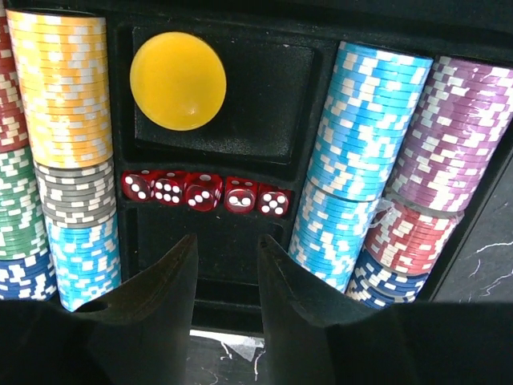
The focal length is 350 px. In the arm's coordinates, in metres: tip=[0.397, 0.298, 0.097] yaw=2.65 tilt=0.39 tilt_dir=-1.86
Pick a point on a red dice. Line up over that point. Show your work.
Red dice: pixel (203, 184)
Where the gripper would land: (222, 184)
Error right in the picture: about -0.011 m
Error up in the picture: about 0.001 m
Picture right, in the arm's axes = (cos(yaw), sin(yaw)) = (cos(2.65), sin(2.65)) = (-0.882, 0.472)
Picture up, in the arm's axes = (-sin(yaw), cos(yaw)) = (-0.472, -0.882)
Move = error right * picture right + error up * picture up = -0.011 * (-0.882, 0.472) + 0.001 * (-0.472, -0.882) = (0.009, -0.006) m
Goal = tip + move = (0.397, 0.298) + (0.009, -0.006) = (0.406, 0.292) m
Distance to move = sqrt(0.009^2 + (-0.006)^2) = 0.011 m
Lined up to begin with (within 0.02 m)? 0.011 < 0.02, so yes
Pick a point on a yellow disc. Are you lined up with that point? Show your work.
Yellow disc: pixel (176, 67)
Where the gripper would land: (222, 184)
Error right in the picture: about -0.023 m
Error up in the picture: about 0.060 m
Picture right, in the arm's axes = (cos(yaw), sin(yaw)) = (cos(2.65), sin(2.65)) = (-0.882, 0.472)
Picture up, in the arm's axes = (-sin(yaw), cos(yaw)) = (-0.472, -0.882)
Move = error right * picture right + error up * picture up = -0.023 * (-0.882, 0.472) + 0.060 * (-0.472, -0.882) = (-0.008, -0.064) m
Goal = tip + move = (0.397, 0.298) + (-0.008, -0.064) = (0.389, 0.234) m
Distance to move = sqrt((-0.008)^2 + (-0.064)^2) = 0.064 m
Lined up (within 0.02 m)? 0.064 >= 0.02, so no
